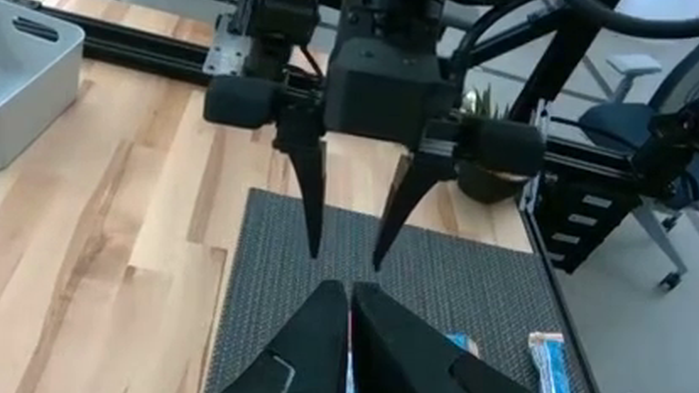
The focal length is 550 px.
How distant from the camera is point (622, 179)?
85.0 cm

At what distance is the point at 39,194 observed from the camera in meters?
0.507

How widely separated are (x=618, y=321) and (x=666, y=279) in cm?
37.8

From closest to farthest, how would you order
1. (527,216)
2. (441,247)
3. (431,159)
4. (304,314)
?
(304,314), (431,159), (441,247), (527,216)

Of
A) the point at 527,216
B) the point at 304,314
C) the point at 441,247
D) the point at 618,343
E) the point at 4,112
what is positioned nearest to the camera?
the point at 304,314

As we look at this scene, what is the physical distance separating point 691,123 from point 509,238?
0.329 metres

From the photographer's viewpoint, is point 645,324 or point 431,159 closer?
point 431,159

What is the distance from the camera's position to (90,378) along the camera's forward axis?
39.7 centimetres

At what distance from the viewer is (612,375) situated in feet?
5.662

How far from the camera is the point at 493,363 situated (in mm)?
537

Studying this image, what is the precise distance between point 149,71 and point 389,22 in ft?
1.691

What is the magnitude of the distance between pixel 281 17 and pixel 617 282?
72.66 inches

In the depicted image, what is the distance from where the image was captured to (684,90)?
2.210m

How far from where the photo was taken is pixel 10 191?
499mm

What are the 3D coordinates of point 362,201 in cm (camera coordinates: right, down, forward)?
(1.3, 0.6, 65.3)

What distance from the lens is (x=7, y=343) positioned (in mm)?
395

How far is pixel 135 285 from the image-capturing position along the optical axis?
1.539ft

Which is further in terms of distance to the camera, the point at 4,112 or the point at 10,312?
the point at 4,112

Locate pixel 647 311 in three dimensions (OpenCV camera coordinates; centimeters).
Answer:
(103.8, 40.4, 200.1)

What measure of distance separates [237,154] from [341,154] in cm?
14.0

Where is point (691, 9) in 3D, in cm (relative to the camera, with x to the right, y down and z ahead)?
(217.1, -119.5, 371.3)

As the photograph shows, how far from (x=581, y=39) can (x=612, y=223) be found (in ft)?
1.075

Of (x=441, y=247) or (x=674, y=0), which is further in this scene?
(x=674, y=0)
